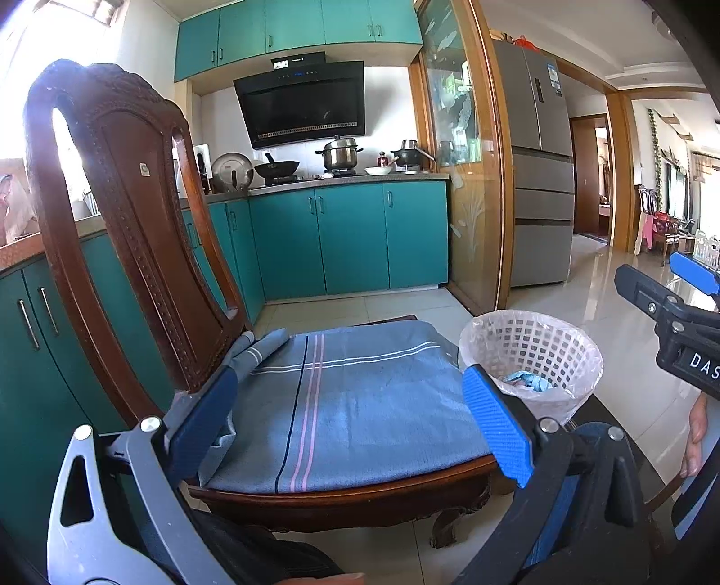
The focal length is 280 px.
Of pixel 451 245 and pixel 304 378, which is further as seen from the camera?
pixel 451 245

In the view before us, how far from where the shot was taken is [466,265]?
1.578 m

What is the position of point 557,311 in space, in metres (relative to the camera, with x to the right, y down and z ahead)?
(1.340, 0.139, 1.394)

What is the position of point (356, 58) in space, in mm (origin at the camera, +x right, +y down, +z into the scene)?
(67, -1792, 1585)

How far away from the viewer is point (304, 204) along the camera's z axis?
1.645 metres

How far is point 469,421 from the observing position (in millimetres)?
325

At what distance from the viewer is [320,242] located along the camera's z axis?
174.1 cm

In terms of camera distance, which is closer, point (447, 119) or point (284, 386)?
point (284, 386)

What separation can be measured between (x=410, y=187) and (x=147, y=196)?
1574mm

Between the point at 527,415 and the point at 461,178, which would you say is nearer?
the point at 527,415

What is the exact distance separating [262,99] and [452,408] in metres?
2.103

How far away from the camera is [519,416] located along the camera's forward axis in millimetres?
70

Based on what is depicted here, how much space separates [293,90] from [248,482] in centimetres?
209.8

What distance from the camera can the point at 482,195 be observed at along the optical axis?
1253mm

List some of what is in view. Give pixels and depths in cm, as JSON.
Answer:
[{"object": "cloth-covered chair seat", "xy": [360, 396], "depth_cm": 42.3}, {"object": "white basket", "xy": [530, 355], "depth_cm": 51.0}]

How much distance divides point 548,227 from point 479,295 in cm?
85.3

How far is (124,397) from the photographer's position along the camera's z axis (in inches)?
7.73

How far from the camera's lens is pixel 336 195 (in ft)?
5.372
